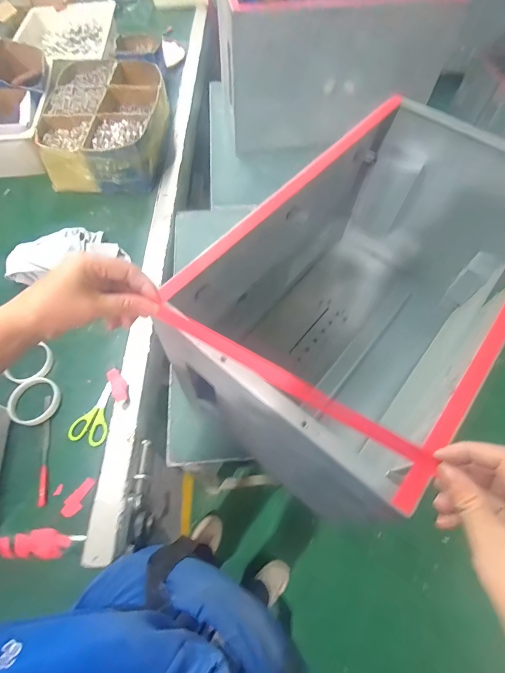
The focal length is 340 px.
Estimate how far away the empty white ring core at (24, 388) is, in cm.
60.3
